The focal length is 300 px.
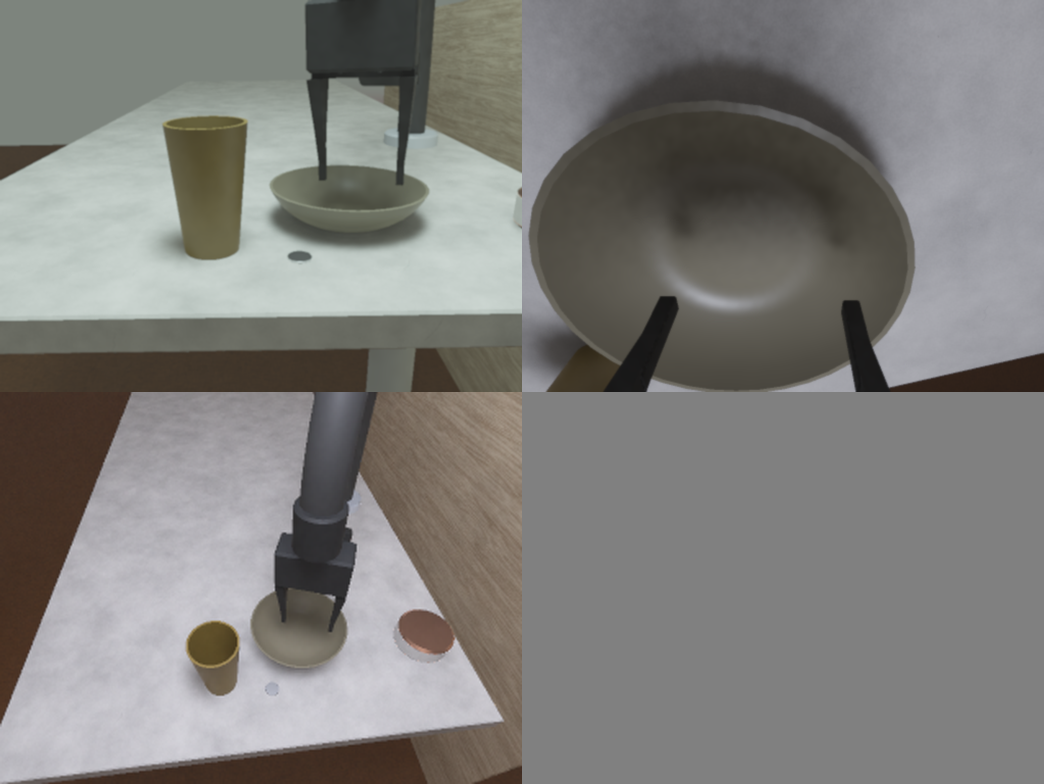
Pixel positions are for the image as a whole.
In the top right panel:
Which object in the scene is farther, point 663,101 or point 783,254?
point 783,254

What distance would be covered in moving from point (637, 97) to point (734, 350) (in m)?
0.140

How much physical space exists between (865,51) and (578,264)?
15.1 cm

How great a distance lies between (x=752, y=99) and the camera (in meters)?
0.125

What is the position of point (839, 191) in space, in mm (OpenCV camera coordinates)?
(24, -2, 128)

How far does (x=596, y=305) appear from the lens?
0.143m

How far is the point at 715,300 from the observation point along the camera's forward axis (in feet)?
0.568

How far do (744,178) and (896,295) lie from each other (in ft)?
0.280

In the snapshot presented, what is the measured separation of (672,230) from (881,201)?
0.332 ft

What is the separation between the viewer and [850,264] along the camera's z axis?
0.149 meters

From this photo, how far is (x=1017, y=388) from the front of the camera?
1745mm

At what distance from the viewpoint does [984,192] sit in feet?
0.485

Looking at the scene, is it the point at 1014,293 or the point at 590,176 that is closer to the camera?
the point at 590,176

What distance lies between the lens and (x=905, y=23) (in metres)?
0.113

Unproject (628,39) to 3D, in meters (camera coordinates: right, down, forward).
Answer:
(-0.058, -0.059, 0.114)

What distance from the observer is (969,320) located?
0.192m

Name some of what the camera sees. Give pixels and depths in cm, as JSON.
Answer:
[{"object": "bowl", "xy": [721, 243], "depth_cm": 15.5}]

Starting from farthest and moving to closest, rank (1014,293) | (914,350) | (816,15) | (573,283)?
(914,350) > (1014,293) > (573,283) > (816,15)
